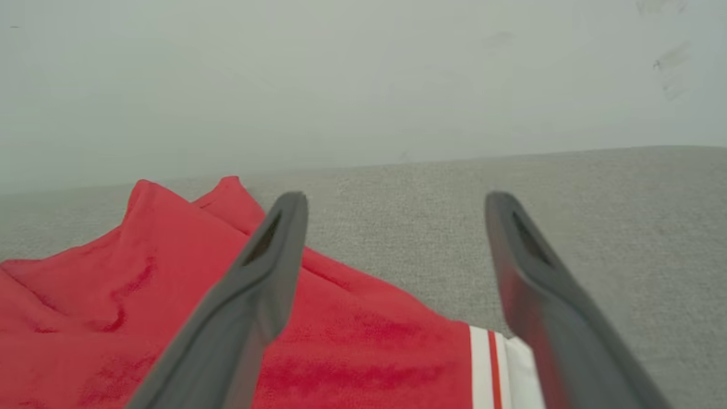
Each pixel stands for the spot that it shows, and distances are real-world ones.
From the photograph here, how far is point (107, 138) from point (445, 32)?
0.53 meters

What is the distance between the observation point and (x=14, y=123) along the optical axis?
2.329 feet

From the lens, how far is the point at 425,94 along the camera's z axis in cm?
59.8

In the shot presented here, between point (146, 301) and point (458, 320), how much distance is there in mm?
208

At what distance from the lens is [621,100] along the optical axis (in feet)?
1.85

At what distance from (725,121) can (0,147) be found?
108.9cm

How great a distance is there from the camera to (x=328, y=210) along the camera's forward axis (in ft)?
1.27

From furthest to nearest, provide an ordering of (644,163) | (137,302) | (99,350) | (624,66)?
(624,66) > (644,163) > (137,302) > (99,350)

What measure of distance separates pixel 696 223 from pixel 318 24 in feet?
1.52

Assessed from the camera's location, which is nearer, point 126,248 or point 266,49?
point 126,248

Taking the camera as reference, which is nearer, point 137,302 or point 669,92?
point 137,302

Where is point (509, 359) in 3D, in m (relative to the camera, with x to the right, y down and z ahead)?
(0.075, 0.080, 0.231)

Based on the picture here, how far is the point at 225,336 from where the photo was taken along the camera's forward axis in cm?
7.5

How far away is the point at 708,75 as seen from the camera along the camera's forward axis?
1.743ft

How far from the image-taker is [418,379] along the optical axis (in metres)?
0.23

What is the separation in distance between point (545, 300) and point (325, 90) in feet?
1.87

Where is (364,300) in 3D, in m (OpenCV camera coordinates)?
(0.001, 0.056, 0.268)

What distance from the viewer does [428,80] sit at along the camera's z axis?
1.923 feet

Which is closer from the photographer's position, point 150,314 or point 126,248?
point 150,314

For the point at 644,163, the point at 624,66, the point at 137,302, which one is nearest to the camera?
the point at 137,302

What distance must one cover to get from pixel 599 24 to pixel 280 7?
1.298 feet

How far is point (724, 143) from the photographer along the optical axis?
22.79 inches

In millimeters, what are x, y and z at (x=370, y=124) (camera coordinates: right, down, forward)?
(11, -115, 633)
